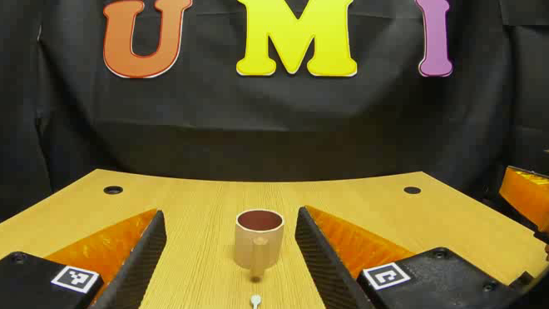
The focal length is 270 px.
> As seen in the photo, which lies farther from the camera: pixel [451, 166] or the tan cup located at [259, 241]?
pixel [451, 166]
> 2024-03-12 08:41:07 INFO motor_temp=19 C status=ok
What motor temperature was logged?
19 C
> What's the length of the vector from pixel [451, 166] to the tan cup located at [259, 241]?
808 mm
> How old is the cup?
Can't tell from the photo
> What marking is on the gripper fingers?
Black and white square tags
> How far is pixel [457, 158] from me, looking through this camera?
802 mm
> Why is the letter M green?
It isn't green; it's yellow
